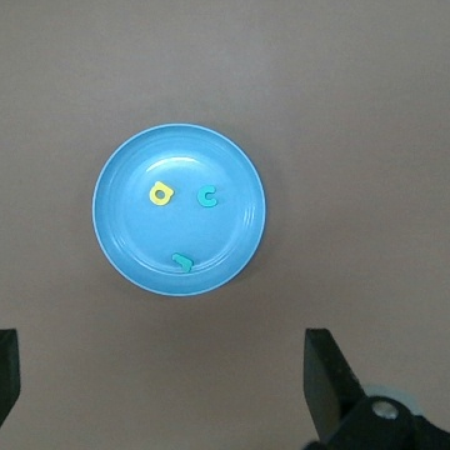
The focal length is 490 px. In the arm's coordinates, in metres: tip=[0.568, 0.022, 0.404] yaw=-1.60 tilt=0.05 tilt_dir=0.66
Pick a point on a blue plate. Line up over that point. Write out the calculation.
Blue plate: at (180, 196)
Going straight down, the gripper lands at: (197, 192)
Offset right in the picture ≈ -0.021 m
Offset up in the picture ≈ -0.005 m
Picture right, in the arm's axes = (cos(yaw), sin(yaw)) = (cos(-1.60), sin(-1.60)) = (-0.029, -1.000)
Picture up, in the arm's axes = (-sin(yaw), cos(yaw)) = (1.000, -0.029)
Move = offset right * picture right + offset up * picture up = -0.021 * (-0.029, -1.000) + (-0.005) * (1.000, -0.029) = (-0.004, 0.021) m
Target = tip + move = (0.568, 0.022) + (-0.004, 0.021) = (0.564, 0.043) m
Length of the move = sqrt((-0.004)^2 + 0.021^2) = 0.021 m
Lined up to begin with (within 0.02 m)? 0.021 >= 0.02, so no
